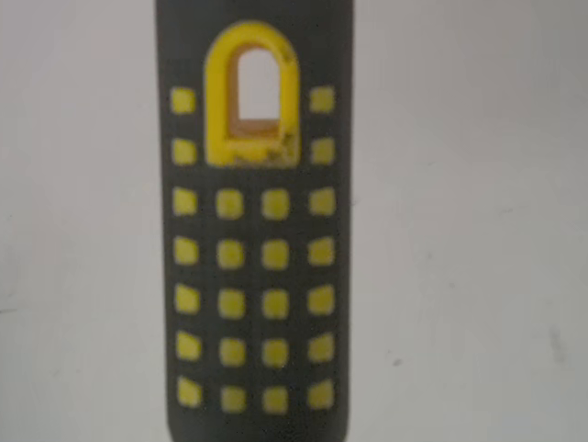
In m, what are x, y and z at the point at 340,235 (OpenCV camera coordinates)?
(0.005, 0.001, 0.072)

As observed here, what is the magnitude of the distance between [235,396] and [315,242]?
0.74 inches

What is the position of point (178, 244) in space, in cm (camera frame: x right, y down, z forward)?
(-1.4, 0.3, 7.2)

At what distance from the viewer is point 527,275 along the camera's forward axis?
22.1 centimetres

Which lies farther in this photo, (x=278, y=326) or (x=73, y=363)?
(x=73, y=363)

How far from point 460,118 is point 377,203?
42 mm

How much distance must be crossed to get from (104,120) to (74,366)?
0.113m

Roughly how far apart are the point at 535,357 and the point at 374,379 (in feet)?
0.179

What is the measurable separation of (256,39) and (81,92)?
10.60 inches

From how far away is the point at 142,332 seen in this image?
11.12 inches

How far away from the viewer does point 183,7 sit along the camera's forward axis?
0.065 m

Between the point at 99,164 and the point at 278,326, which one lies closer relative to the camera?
the point at 278,326

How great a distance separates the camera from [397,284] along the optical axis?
0.780 ft

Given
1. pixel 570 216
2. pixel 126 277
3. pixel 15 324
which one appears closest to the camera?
pixel 570 216

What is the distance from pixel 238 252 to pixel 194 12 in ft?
0.083

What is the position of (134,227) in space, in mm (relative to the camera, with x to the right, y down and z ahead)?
(-76, 3, 288)

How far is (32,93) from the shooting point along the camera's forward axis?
323mm

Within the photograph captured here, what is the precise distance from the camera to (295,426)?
73 millimetres

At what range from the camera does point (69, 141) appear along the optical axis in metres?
0.309

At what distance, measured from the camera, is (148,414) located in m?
0.279

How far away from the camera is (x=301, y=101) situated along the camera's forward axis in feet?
0.219

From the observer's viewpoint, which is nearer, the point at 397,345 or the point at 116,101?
the point at 397,345

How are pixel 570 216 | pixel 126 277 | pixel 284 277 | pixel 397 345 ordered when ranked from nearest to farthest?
1. pixel 284 277
2. pixel 570 216
3. pixel 397 345
4. pixel 126 277
